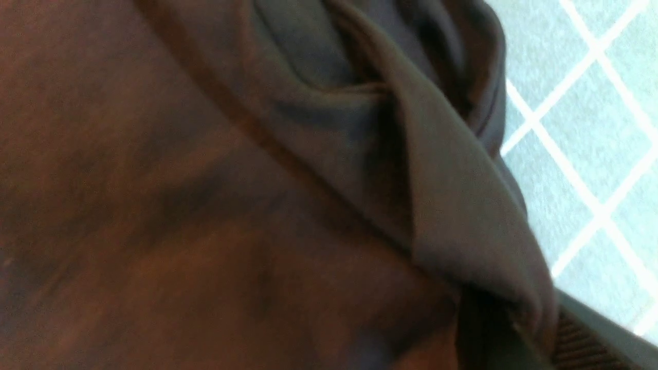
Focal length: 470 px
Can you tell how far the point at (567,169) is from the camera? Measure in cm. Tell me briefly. Maybe 18.2 cm.
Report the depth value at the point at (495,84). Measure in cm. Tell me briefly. I'd say 16.4 cm.
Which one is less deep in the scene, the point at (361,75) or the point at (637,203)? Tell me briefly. The closer one is the point at (361,75).
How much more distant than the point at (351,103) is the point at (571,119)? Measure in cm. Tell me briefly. I'd say 2.7 cm.
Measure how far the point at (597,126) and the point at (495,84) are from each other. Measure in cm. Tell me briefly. Somewhere around 5.4 cm.
